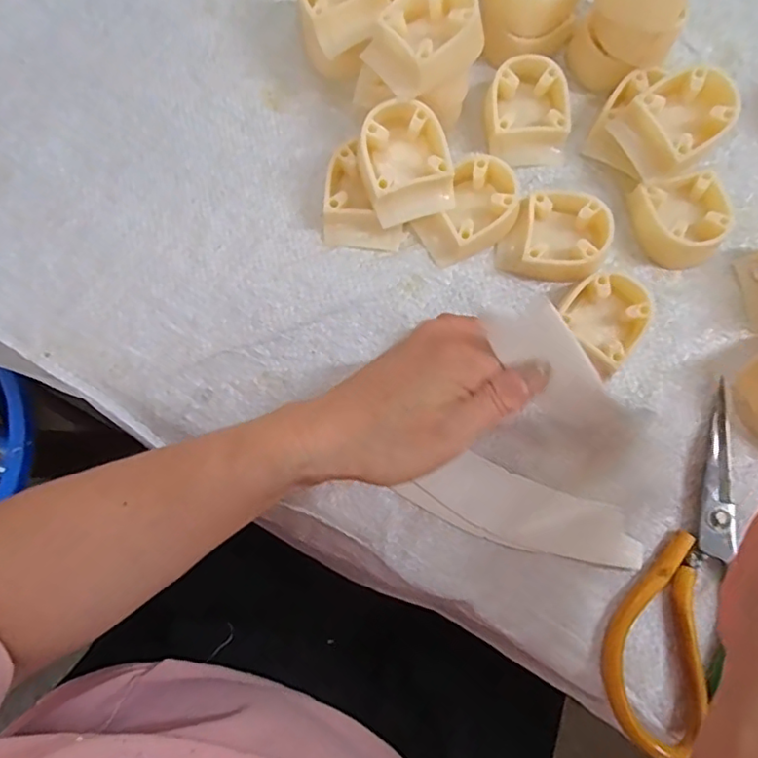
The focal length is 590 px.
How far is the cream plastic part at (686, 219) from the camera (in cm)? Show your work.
Edge pixels: (634, 232), (732, 211)
Physical size ≈ 5.8 cm
Size in pixels = sqrt((732 - 634)^2 + (232 - 211)^2) = 100 px
Depth = focal length * physical size / size in pixels = 590 * 5.8 / 100 = 34.2 cm
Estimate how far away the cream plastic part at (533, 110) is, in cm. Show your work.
Edge pixels: (525, 54), (525, 166)
Physical size ≈ 6.7 cm
Size in pixels = 166 - 54 = 112 px
Depth = focal length * physical size / size in pixels = 590 * 6.7 / 112 = 35.3 cm
